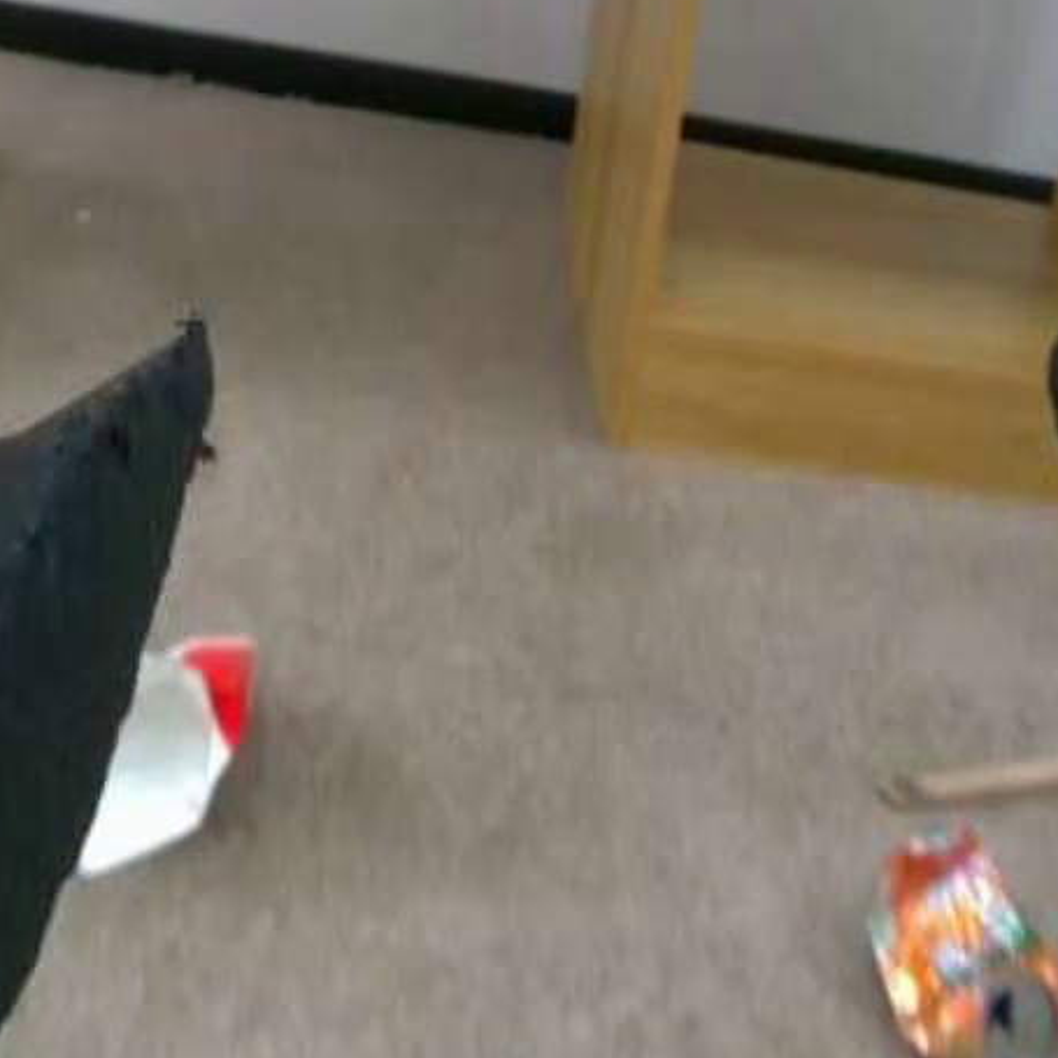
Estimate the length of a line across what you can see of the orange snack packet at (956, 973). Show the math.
Actual size: about 8.0 cm
Endpoints: (891, 1017), (1030, 924)
Size in the image = sqrt((1030 - 891)^2 + (1017 - 924)^2) = 167 px
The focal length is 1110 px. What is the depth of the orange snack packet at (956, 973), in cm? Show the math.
Depth = focal length * actual size / size in the image = 1110 * 8.0 / 167 = 53.2 cm
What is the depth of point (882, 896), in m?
0.574
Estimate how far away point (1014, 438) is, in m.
0.934
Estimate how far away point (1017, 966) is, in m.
0.534
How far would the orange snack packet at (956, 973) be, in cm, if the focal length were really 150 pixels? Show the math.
Depth = focal length * actual size / size in the image = 150 * 8.0 / 167 = 7.2 cm
